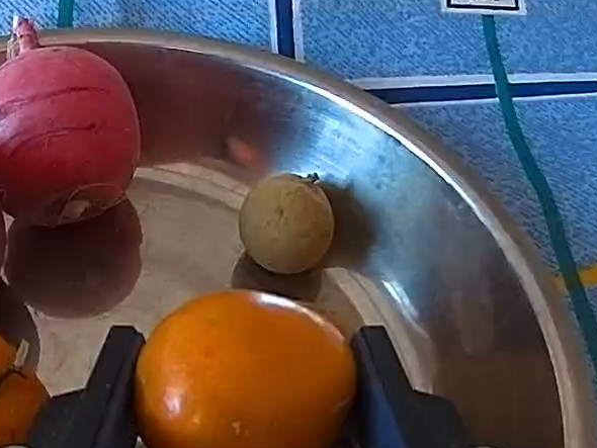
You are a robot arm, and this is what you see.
Where, left or right, would the pink pomegranate be in a top-bottom flipped copy of the picture? Answer: Left.
Of the pink pomegranate and the smooth orange at column 243, row 404, how many sit further left in the photo than the smooth orange at column 243, row 404: one or none? Answer: One.
Would a student be correct in claiming the camera is closer to the pink pomegranate than to the smooth orange at column 243, row 404? Answer: No.
Suppose a depth sensor read the smooth orange at column 243, row 404 as exactly as far away as the pink pomegranate, and the reading for the pink pomegranate was accurate. Was the reading for the smooth orange at column 243, row 404 too low or too high? Answer: Too high.
From which side should air be blown at the wide metal bowl at column 448, row 185 to move it toward the photo's middle, left or right? Answer: Right.
